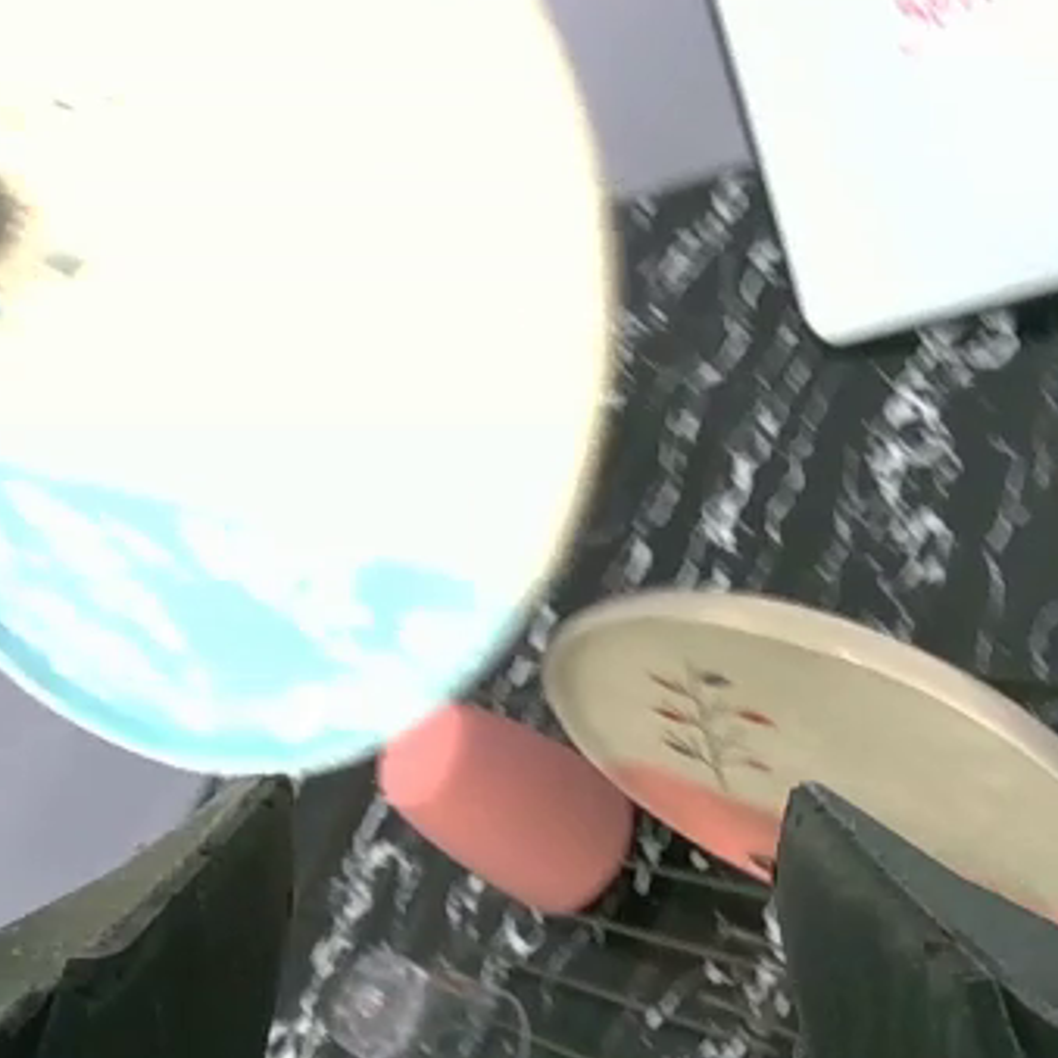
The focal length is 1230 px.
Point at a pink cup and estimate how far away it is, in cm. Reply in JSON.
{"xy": [513, 803], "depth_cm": 54.3}
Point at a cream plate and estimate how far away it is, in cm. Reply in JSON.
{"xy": [706, 700], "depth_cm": 40.1}
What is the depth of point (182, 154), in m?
0.255
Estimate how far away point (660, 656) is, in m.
0.384
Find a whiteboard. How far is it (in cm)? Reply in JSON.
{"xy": [1018, 85], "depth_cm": 56.9}
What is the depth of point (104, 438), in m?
0.285
